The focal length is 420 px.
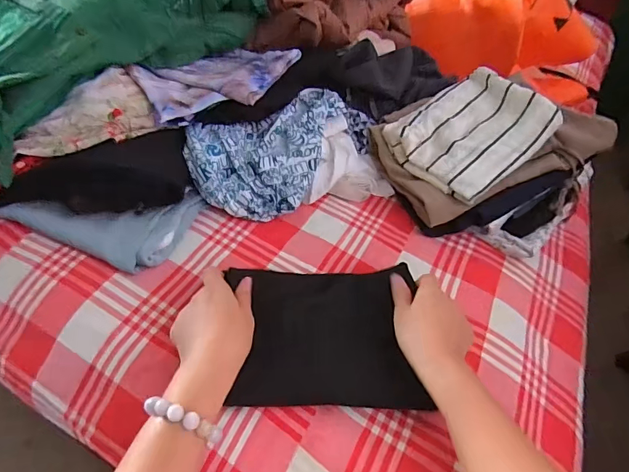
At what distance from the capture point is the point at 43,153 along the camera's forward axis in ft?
1.707

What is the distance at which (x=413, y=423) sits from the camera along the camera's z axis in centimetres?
42.6

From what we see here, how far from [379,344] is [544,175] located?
1.297 feet

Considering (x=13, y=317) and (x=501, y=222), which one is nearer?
(x=13, y=317)

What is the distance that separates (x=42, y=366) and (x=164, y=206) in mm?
232

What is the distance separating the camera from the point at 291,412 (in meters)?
0.419

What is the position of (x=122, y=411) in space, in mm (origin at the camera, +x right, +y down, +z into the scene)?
(-202, 185, 436)

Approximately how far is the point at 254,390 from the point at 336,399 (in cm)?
8.5

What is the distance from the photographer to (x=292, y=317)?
47.1 centimetres

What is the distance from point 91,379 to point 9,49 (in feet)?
1.418

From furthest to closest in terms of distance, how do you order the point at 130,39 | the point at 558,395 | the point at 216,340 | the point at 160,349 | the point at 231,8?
the point at 231,8
the point at 130,39
the point at 558,395
the point at 160,349
the point at 216,340

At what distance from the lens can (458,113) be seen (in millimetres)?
672

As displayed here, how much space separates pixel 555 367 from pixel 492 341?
0.102 meters

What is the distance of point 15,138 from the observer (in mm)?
514

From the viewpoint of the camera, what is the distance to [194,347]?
1.283 feet

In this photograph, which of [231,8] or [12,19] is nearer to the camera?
[12,19]

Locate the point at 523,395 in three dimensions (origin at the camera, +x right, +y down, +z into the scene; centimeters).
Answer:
(24.0, 18.3, 49.5)

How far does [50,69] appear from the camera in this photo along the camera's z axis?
51.6 cm

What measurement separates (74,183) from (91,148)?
0.165 feet

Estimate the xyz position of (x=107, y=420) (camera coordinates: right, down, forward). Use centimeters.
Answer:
(-21.7, 19.3, 43.2)

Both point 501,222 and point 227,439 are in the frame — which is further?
point 501,222

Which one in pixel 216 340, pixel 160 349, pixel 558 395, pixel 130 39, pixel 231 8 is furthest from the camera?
pixel 231 8

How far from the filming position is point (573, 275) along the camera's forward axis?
2.210 ft
